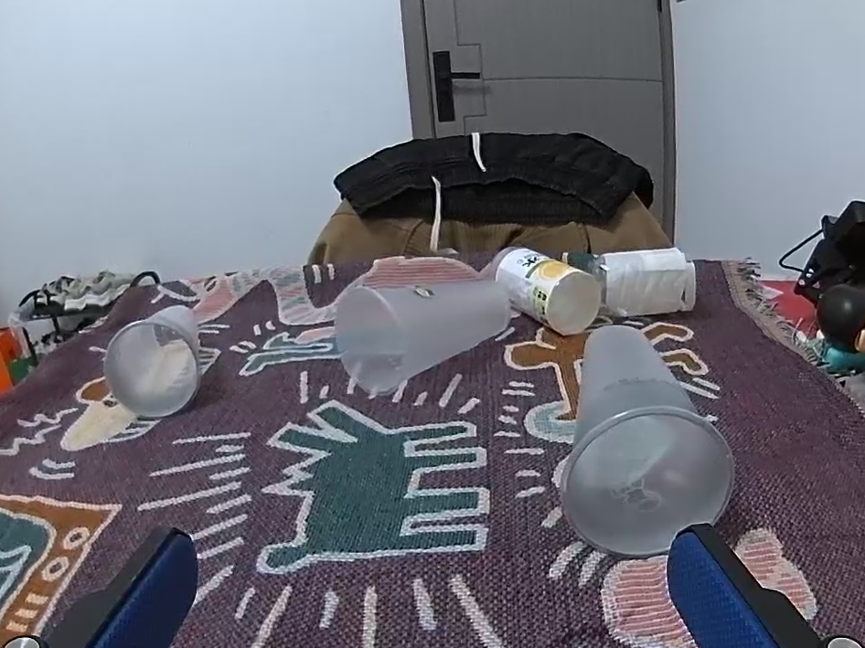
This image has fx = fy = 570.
Checking: how far is the white bottle seen at 647,281 from my camera right now?
1: 78 cm
2: 51 cm
Answer: 2
Across, is the yellow-labelled can seen at 547,287 bigger than 10 cm?
1: No
2: Yes
Answer: 1
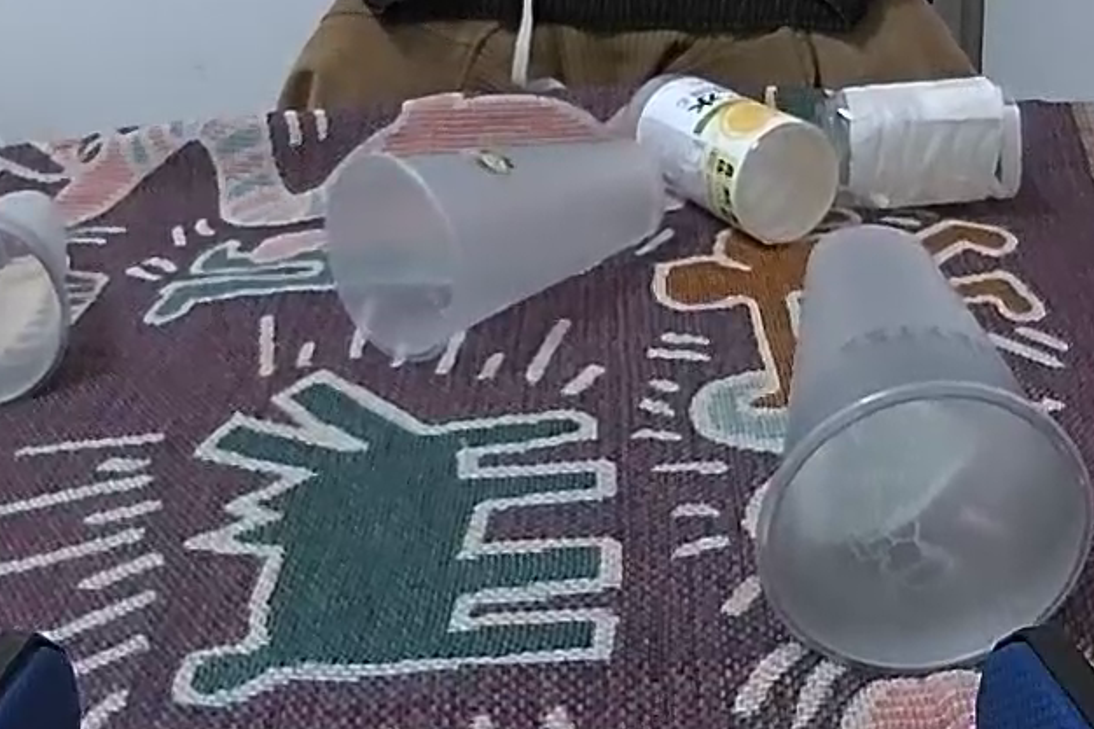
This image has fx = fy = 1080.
Checking: how far is the yellow-labelled can seen at 738,161 from my camera right now?
1: 49 cm
2: 28 cm
Answer: 1
